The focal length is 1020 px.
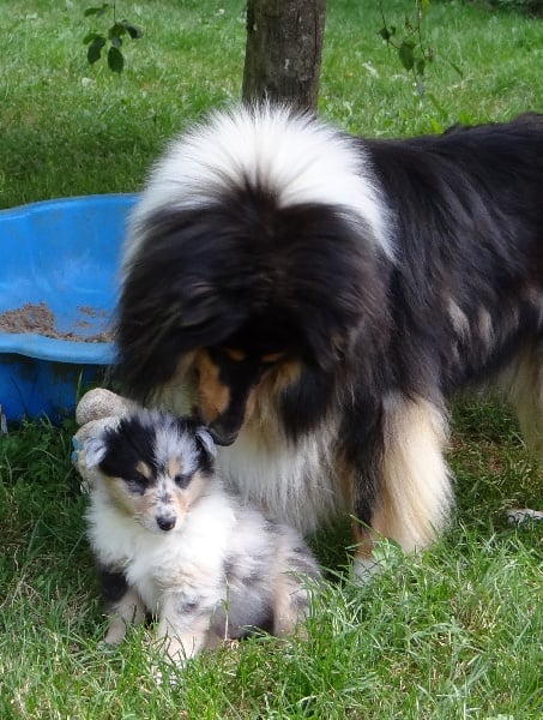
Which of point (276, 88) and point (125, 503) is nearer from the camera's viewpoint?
point (125, 503)

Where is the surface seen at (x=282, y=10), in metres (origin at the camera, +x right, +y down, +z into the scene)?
(0.05, -1.47, 4.30)

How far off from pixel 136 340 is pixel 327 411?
1.81ft

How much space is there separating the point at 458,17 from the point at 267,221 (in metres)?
9.67

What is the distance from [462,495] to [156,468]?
1.54 metres

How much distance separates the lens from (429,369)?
9.71 ft

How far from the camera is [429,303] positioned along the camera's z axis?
2.93m

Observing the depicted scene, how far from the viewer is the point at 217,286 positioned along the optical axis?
97.0 inches

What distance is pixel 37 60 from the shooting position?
7.82 meters

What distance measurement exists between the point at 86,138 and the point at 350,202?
12.9 ft

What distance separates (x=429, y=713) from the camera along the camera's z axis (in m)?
2.53

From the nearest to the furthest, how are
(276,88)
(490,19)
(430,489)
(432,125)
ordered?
(430,489) < (276,88) < (432,125) < (490,19)

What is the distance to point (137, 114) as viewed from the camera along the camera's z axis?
22.0 feet

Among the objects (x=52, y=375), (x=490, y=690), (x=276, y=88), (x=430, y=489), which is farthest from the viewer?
(x=276, y=88)

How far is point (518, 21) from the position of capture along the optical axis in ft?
37.9

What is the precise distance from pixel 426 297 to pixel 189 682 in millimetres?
1235

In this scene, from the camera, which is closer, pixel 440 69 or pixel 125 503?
pixel 125 503

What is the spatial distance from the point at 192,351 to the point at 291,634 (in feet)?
2.81

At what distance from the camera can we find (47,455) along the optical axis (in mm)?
3689

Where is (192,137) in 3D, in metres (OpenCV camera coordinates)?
(-0.23, -0.65, 2.97)

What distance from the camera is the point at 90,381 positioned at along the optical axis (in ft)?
12.5

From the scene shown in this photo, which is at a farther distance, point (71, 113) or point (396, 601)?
point (71, 113)

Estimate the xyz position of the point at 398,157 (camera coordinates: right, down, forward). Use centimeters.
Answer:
(38, -61, 308)
